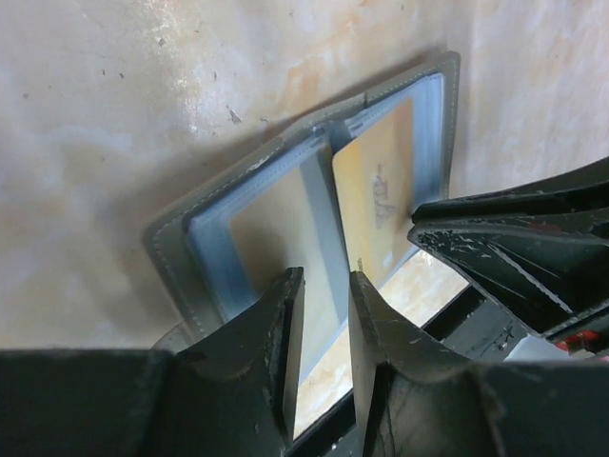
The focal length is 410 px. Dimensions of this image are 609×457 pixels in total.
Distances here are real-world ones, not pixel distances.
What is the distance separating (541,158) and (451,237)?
0.584 feet

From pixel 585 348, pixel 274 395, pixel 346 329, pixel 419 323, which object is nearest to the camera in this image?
pixel 274 395

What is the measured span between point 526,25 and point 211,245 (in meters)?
0.222

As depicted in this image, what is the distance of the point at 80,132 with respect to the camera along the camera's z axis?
0.360ft

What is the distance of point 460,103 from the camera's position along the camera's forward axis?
0.703ft

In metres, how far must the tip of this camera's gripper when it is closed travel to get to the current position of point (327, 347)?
0.062

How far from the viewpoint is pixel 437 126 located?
0.191 m

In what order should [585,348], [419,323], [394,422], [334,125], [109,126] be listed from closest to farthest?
[394,422] < [109,126] < [334,125] < [585,348] < [419,323]

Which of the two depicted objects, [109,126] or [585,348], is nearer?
[109,126]

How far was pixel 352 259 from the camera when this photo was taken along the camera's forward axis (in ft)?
0.591

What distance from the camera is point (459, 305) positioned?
1.031ft

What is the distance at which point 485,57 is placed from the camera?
0.701 ft

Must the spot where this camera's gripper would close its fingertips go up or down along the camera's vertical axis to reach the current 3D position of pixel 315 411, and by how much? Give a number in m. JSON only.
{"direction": "down", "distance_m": 0.084}

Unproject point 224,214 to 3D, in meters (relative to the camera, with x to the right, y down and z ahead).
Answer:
(-0.025, -0.004, 0.130)

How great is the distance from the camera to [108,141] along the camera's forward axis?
115 mm

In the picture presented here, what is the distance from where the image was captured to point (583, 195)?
6.66 inches

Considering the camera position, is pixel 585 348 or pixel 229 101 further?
pixel 585 348

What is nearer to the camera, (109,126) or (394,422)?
(394,422)

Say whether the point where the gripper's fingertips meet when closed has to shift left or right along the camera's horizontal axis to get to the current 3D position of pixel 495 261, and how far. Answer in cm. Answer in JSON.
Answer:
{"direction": "right", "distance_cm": 8.2}

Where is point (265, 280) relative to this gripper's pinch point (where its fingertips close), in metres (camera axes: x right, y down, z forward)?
(-0.021, 0.000, 0.002)

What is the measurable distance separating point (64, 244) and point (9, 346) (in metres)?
0.032

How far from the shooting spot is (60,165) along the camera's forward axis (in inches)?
4.31

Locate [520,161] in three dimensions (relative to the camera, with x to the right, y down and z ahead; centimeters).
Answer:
(15.5, -4.8, 28.6)

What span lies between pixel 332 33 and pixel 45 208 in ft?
0.356

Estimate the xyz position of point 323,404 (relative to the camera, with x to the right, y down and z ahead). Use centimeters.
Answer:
(1.1, 10.0, 23.3)

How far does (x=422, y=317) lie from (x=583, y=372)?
253mm

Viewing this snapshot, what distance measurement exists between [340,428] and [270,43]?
227 mm
